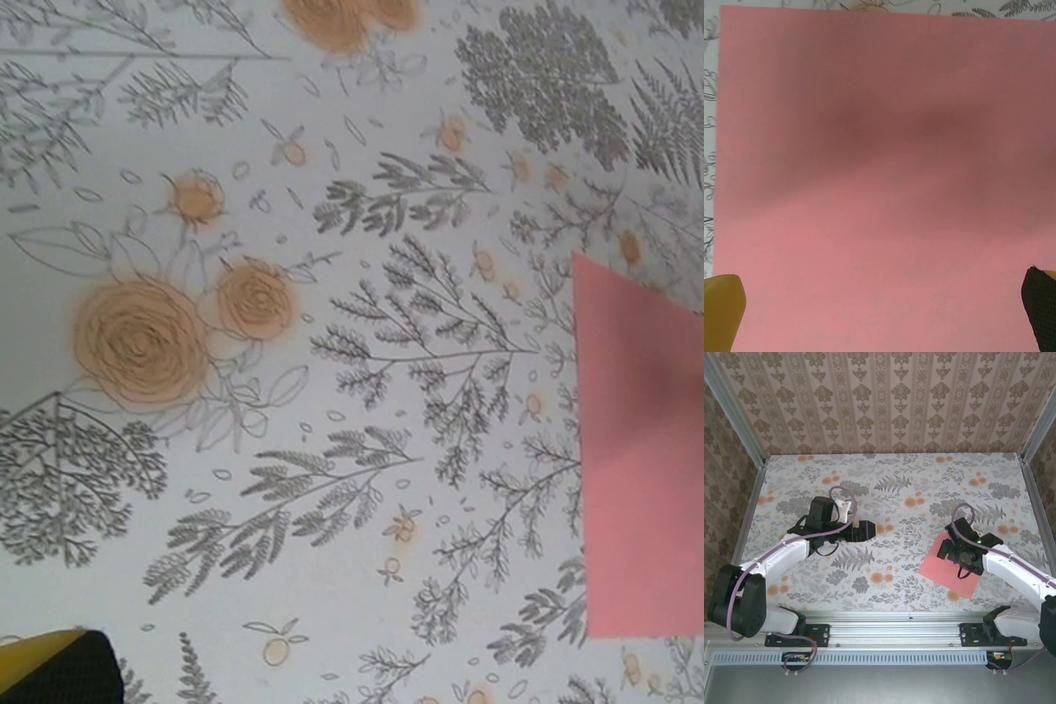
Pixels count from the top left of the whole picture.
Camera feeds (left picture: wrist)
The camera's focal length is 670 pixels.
In gripper-forward terms, how far away is the sheet at pixel (x=672, y=455) from the tips in cm? A rough figure will do. Use a full sentence. The gripper's remaining advance to be level with the sheet at pixel (x=672, y=455) is 26 cm.
For the sheet at pixel (x=672, y=455), what's the left/right correction for the gripper in cm? A rough figure will do. Use a full sentence. The off-center distance of the sheet at pixel (x=672, y=455) from the gripper centerline is 13 cm to the right.
